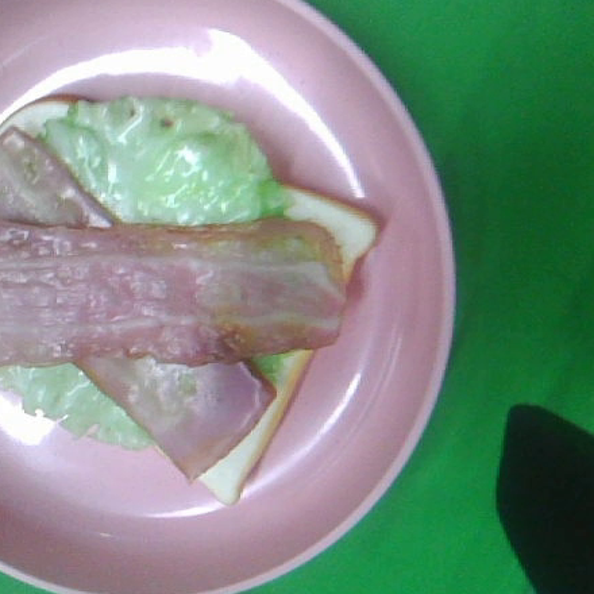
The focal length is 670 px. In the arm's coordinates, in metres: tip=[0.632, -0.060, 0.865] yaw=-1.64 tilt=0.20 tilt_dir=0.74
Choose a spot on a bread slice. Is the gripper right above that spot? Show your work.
Bread slice: at (351, 227)
Where the gripper would land: (269, 320)
Error right in the picture ≈ 0.026 m
Error up in the picture ≈ 0.029 m
Picture right, in the arm's axes = (cos(yaw), sin(yaw)) = (cos(-1.64), sin(-1.64)) = (-0.069, -0.998)
Picture up, in the arm's axes = (-sin(yaw), cos(yaw)) = (0.998, -0.069)
Move = error right × picture right + error up × picture up = 0.026 × (-0.069, -0.998) + 0.029 × (0.998, -0.069) = (0.027, -0.028) m
Goal = tip + move = (0.632, -0.060) + (0.027, -0.028) = (0.659, -0.088) m
Distance to move = √(0.027² + (-0.028)²) = 0.039 m
Lined up (within 0.02 m)? 0.039 ≥ 0.02, so no
